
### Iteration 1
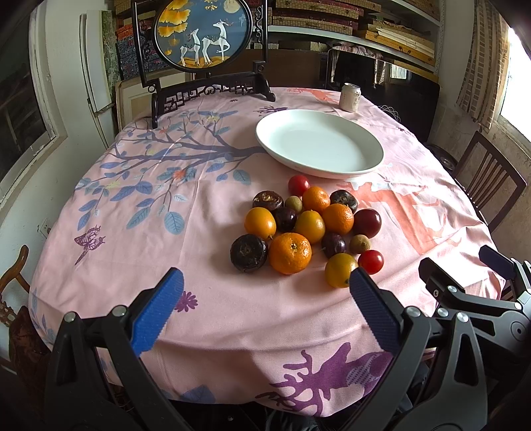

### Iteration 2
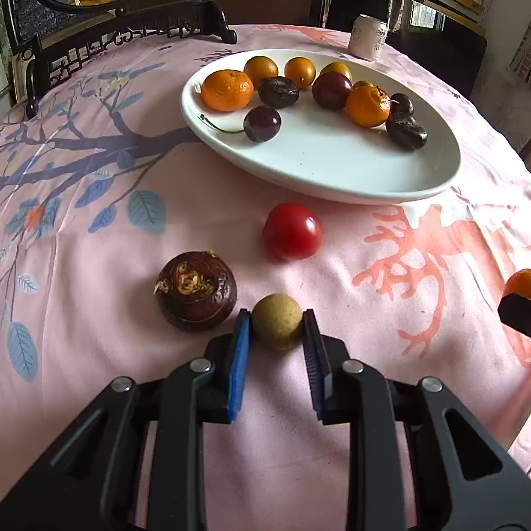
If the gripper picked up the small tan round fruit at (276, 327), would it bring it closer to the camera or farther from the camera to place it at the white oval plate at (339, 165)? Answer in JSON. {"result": "farther"}
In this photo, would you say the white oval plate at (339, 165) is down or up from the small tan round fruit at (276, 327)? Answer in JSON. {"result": "up"}
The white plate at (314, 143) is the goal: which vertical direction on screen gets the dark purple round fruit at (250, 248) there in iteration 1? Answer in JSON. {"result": "up"}
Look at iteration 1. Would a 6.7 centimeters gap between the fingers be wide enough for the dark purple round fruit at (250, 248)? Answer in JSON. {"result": true}
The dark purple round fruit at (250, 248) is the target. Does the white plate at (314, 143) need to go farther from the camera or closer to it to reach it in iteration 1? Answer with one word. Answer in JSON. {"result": "closer"}
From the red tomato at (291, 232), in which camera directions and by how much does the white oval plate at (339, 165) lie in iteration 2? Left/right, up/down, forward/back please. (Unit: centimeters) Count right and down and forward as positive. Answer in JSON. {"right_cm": 4.0, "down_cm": -5.4, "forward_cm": 5.4}
